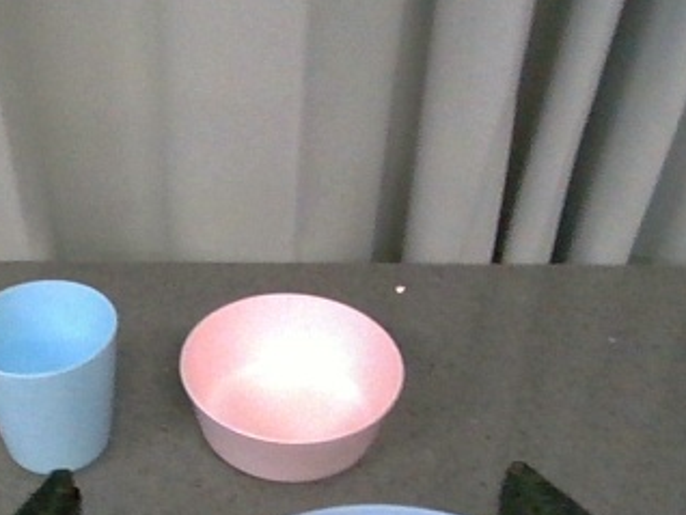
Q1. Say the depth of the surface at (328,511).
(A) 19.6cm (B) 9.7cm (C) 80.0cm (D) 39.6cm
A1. D

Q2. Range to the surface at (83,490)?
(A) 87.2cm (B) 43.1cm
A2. B

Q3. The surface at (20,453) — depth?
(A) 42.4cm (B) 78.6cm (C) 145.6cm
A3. A

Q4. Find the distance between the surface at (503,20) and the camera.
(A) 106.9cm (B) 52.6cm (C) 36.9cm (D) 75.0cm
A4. B

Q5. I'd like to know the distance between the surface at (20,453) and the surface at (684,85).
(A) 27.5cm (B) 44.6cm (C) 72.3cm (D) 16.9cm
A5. B

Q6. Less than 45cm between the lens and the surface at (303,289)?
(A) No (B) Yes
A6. A

